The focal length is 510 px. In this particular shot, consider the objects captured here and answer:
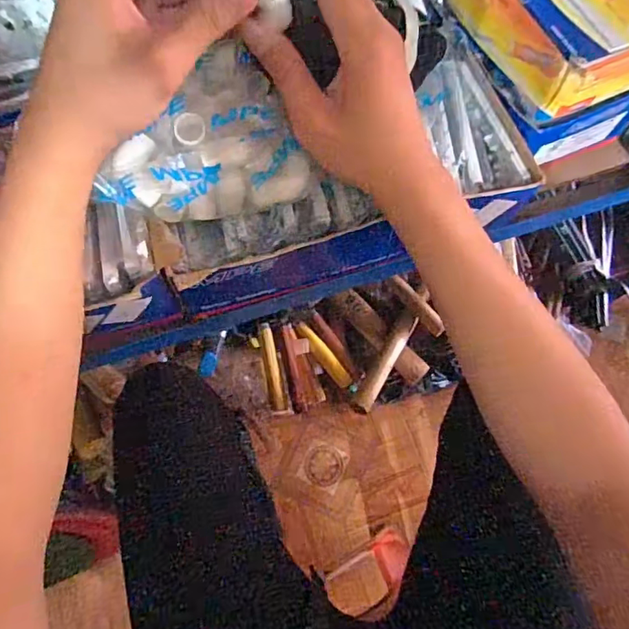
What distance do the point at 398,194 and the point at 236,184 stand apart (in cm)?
11.2

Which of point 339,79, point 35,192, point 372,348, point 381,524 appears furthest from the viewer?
point 381,524

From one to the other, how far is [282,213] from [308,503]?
82.1cm

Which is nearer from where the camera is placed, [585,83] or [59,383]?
[59,383]

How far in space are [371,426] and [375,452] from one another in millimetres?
53

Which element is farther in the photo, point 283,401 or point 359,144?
point 283,401

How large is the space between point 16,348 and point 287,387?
58.0cm

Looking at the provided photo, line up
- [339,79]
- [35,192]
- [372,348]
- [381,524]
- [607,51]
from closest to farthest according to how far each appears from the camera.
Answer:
[35,192] → [339,79] → [607,51] → [372,348] → [381,524]

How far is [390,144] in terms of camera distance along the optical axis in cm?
31.3

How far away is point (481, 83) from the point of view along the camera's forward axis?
413 mm

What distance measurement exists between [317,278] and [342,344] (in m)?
0.130

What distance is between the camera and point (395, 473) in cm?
108.1

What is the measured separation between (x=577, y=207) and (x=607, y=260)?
53.5 cm

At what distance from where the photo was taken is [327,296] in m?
0.933

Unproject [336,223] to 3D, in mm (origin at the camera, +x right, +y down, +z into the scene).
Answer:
(16, -68, 373)

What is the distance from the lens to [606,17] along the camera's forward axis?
1.170 ft

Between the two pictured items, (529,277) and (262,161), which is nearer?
(262,161)

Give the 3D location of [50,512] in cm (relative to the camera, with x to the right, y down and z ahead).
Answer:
(-17.0, 12.7, 33.6)

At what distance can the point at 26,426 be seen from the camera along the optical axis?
1.024 ft

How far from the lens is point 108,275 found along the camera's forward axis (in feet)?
1.165

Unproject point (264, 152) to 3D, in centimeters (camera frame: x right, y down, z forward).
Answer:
(-3.3, -10.7, 32.8)

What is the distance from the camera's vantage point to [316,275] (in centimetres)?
92.8

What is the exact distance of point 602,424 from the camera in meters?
0.348
